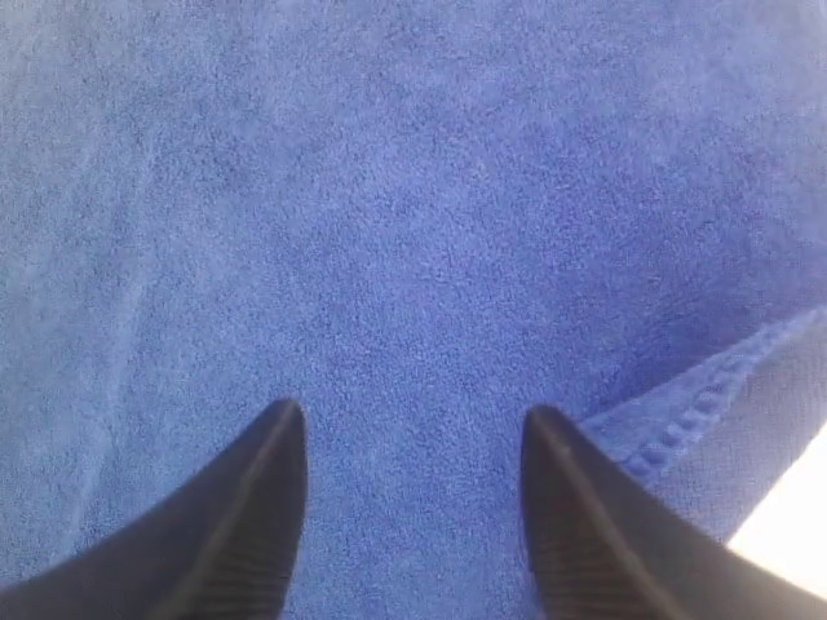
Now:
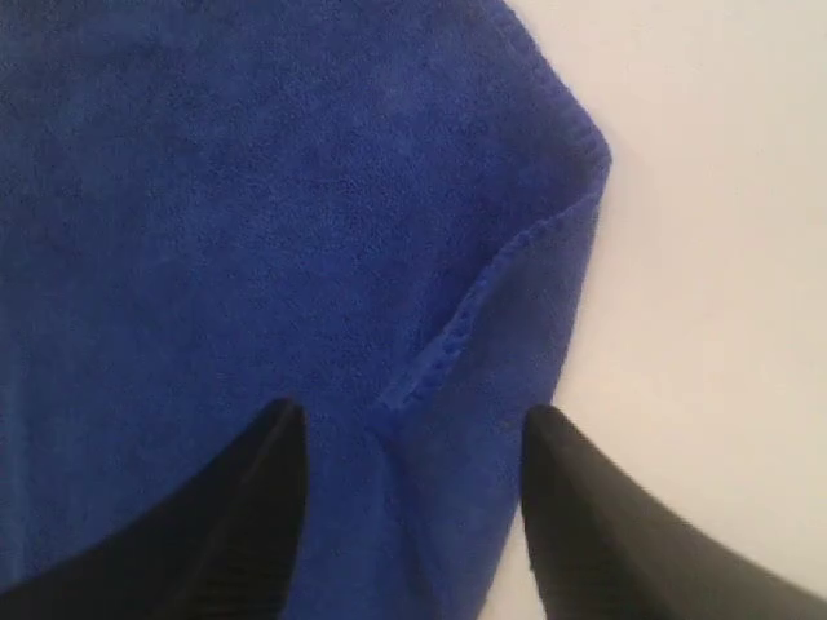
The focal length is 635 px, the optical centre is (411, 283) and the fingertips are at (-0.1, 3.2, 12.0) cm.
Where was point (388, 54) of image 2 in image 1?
[674, 38]
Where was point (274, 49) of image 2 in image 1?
[530, 1]
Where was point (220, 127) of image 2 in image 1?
[438, 76]
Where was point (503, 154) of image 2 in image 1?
[793, 196]
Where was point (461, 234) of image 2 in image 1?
[708, 278]
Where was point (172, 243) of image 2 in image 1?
[346, 191]
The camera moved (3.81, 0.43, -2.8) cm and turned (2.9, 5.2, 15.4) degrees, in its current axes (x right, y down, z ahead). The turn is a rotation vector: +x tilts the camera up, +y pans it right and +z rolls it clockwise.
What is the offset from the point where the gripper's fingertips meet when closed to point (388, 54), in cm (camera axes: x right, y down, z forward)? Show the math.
In image 1: (674, 38)
Lens distortion: small
With the camera's turn undone = (674, 38) rotated by (-2.9, -5.2, -15.4) degrees = (539, 30)
Disparity in x = 539 - 388 = 151 px
Pixels from centre = 539 - 411 = 128 px
Depth = (focal length × move right - pixels from centre × move ahead) / disparity = (635 × 3.81 - 128 × (-2.8)) / 151 = (2419.35 - (-358.4)) / 151 = 2777.75 / 151 = 18.4 cm
Right of the camera = (x - centre x) × depth / focal length = (388 - 411) × 18.4 / 635 = -0.7 cm
Down from the camera = (y - centre y) × depth / focal length = (54 - 283) × 18.4 / 635 = -6.6 cm
From the fingertips = (right, down, depth) - fingertips = (-0.7, -6.6, 18.4) - (-0.1, 3.2, 12.0) = (-0.6, -9.8, 6.4) cm
Would the fingertips close on that exact spot? no
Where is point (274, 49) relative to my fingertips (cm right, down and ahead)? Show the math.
In image 1: (530, 1)
Lens distortion: small
With the camera's turn undone = (530, 1) rotated by (-2.9, -5.2, -15.4) degrees = (398, 27)
Disparity in x = 398 - 274 = 124 px
Pixels from centre = 398 - 411 = -13 px
Depth = (focal length × move right - pixels from centre × move ahead) / disparity = (635 × 3.81 - (-13) × (-2.8)) / 124 = (2419.35 - 36.4) / 124 = 2382.95 / 124 = 19.2 cm
Right of the camera = (x - centre x) × depth / focal length = (274 - 411) × 19.2 / 635 = -4.1 cm
Down from the camera = (y - centre y) × depth / focal length = (49 - 283) × 19.2 / 635 = -7.1 cm
From the fingertips = (right, down, depth) - fingertips = (-4.1, -7.1, 19.2) - (-0.1, 3.2, 12.0) = (-4.0, -10.3, 7.2) cm
Would the fingertips close on that exact spot? no
